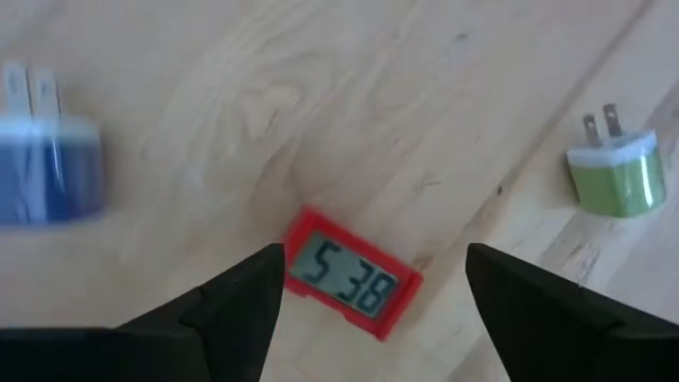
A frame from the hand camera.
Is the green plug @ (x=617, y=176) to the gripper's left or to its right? Right.
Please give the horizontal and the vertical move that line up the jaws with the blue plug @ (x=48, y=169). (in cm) 10.2 cm left, then 2.6 cm up.
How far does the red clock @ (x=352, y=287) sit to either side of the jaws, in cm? 0.6 cm left.
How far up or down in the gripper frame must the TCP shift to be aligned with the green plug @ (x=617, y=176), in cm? 1.1 cm up.
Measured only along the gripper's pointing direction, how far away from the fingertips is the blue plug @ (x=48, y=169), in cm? Approximately 0.6 cm.
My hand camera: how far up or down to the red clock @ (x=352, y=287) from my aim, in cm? 3.2 cm down.
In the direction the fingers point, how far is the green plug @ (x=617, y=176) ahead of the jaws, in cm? Approximately 5.1 cm.
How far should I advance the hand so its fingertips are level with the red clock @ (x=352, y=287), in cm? Approximately 2.9 cm.
